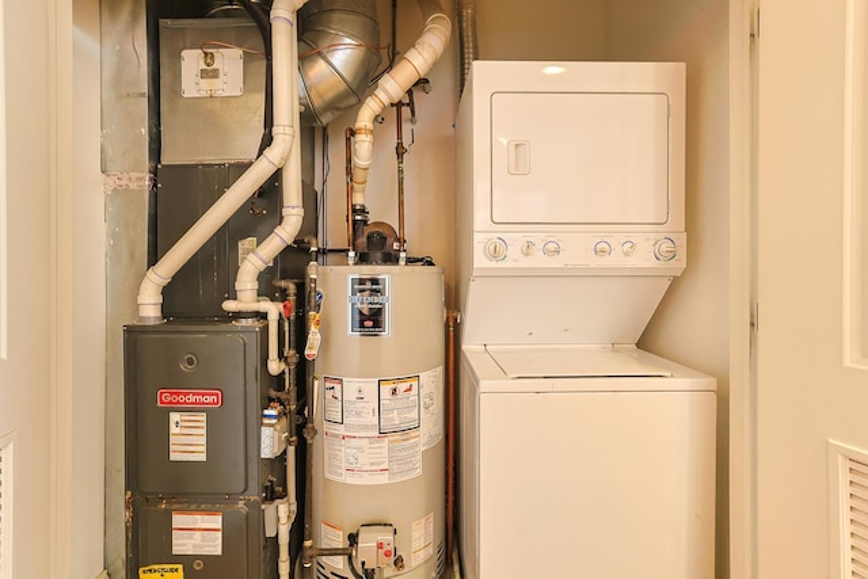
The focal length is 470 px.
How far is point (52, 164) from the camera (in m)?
0.953
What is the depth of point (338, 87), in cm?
169.5
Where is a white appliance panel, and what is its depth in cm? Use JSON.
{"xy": [579, 157], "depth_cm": 142.4}
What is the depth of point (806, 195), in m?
0.978
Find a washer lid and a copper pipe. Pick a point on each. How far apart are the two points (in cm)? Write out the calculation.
Washer lid: at (574, 362), depth ≈ 144.8 cm
Copper pipe: at (452, 429), depth ≈ 177.0 cm
Gap across the image ≈ 46.8 cm
Depth gap = 177.0 - 144.8 = 32.2 cm
Straight-line distance = sqrt(gap across the image^2 + depth gap^2) = sqrt(46.8^2 + 32.2^2) = 56.8 cm
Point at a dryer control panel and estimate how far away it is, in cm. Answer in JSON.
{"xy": [579, 254], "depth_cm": 142.3}
